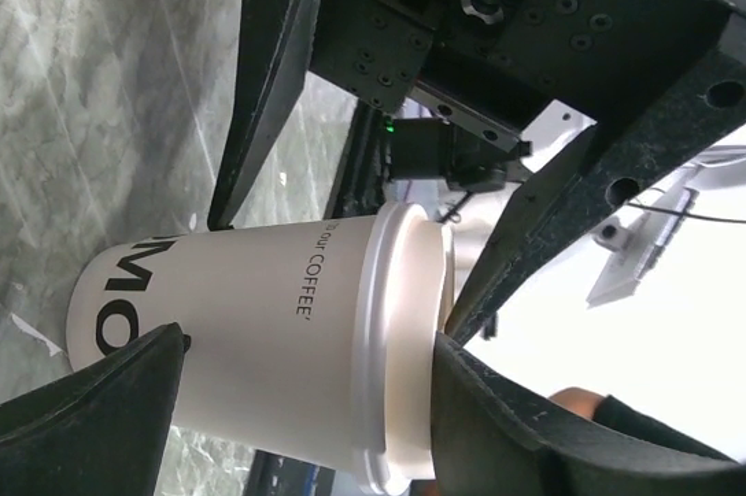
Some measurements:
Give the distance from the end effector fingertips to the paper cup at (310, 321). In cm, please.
1.5cm.
